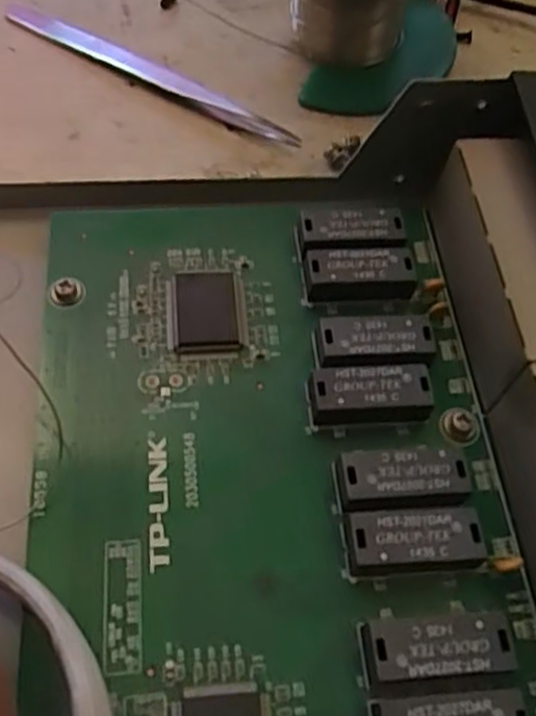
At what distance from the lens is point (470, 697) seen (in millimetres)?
133

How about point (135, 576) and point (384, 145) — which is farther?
point (384, 145)

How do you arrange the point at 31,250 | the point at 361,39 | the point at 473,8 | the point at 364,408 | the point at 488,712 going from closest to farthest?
the point at 488,712, the point at 364,408, the point at 31,250, the point at 361,39, the point at 473,8

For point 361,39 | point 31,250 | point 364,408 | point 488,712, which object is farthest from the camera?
point 361,39

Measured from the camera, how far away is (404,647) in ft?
0.444

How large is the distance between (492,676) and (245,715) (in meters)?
0.043

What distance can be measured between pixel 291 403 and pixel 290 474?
16mm

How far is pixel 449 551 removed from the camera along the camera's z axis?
0.144 metres

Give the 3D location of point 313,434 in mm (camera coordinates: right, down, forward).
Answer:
(10, 16, 162)

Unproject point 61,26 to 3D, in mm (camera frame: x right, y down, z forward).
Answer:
(-65, -104, 226)

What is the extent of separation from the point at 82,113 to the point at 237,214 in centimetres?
6.2

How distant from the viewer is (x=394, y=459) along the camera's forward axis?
15.1cm

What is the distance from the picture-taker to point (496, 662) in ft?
0.446

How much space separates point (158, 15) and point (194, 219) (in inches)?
3.61

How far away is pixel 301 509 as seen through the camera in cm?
15.4

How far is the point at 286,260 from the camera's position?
18.2 centimetres

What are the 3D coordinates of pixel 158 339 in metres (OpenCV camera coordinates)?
(-0.025, -0.004, 0.168)

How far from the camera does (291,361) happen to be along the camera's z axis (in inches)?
6.65

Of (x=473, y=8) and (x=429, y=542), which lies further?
(x=473, y=8)

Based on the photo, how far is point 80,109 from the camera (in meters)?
0.211

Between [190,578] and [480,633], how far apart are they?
53mm
